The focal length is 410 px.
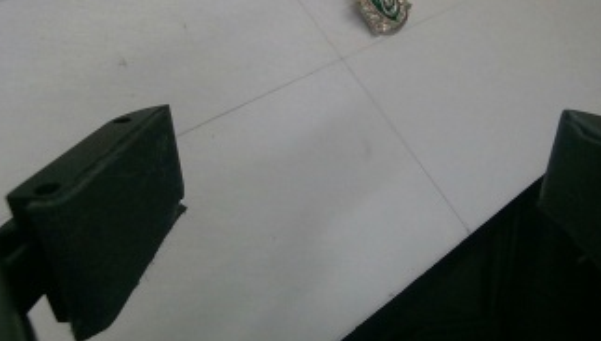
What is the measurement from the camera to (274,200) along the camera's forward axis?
175 millimetres

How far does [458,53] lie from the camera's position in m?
0.23

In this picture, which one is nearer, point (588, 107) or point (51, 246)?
point (51, 246)

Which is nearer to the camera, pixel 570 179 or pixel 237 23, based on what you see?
pixel 570 179

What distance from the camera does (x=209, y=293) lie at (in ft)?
0.52

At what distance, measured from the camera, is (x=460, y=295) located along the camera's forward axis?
175 mm

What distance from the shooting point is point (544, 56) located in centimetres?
23.7

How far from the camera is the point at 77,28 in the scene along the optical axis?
18.8 centimetres

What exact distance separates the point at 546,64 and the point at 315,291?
199 millimetres

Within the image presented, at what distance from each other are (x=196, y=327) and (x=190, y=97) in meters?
0.10

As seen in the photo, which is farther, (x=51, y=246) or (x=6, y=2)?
(x=6, y=2)

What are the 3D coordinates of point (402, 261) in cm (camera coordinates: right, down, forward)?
(4.5, 4.0, 17.5)

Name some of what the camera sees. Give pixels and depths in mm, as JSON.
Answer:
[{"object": "small green-and-silver brooch", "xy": [382, 0], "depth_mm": 215}]

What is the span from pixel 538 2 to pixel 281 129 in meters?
0.20

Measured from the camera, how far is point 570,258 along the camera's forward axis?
19.0cm

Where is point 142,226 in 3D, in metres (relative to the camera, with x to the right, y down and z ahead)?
(-0.031, 0.011, 0.084)

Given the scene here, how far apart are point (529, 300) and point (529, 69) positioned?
0.445 feet

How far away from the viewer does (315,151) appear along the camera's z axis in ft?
0.61
